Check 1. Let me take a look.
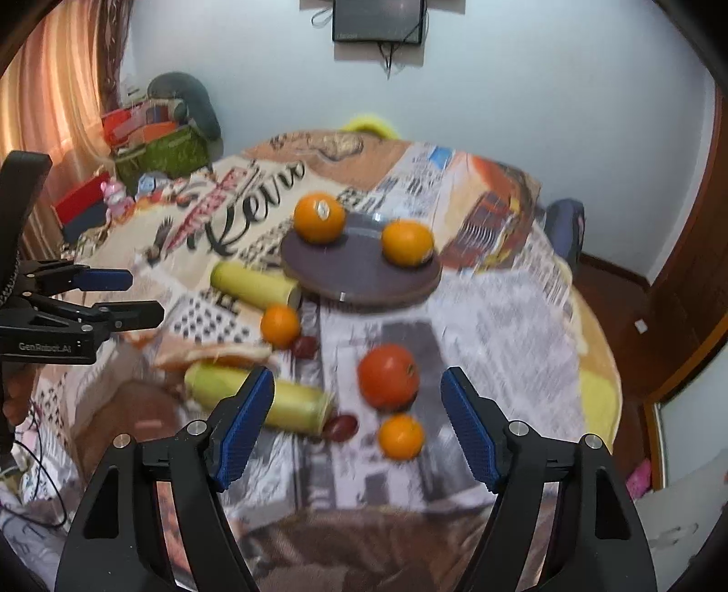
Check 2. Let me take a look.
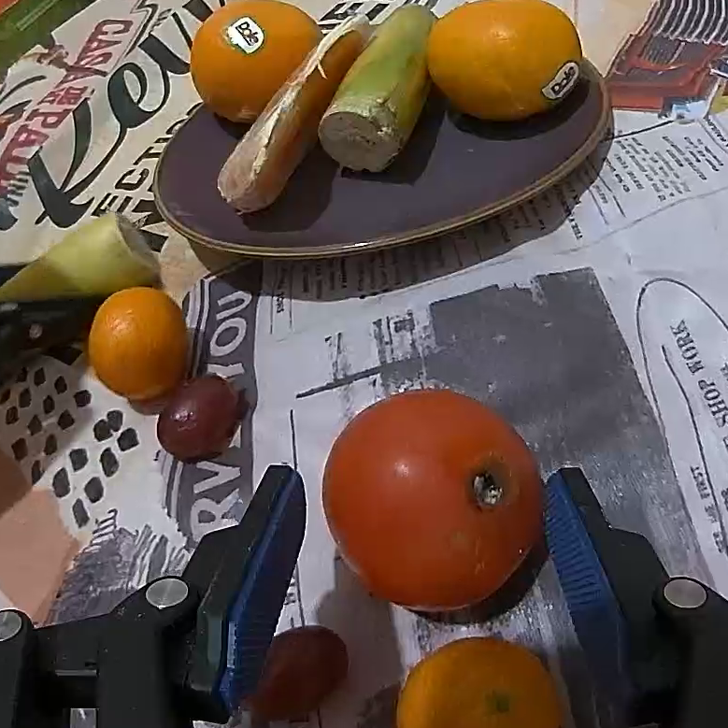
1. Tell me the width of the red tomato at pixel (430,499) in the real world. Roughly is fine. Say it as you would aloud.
Five centimetres
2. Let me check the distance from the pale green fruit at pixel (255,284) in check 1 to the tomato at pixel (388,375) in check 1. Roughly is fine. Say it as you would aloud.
Sixteen centimetres
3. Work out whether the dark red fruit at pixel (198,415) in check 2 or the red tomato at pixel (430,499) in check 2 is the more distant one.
The dark red fruit
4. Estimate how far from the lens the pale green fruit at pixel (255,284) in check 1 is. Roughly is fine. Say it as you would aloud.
Twenty-seven centimetres
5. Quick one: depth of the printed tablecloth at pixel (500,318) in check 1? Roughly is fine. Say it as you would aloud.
Twenty-eight centimetres
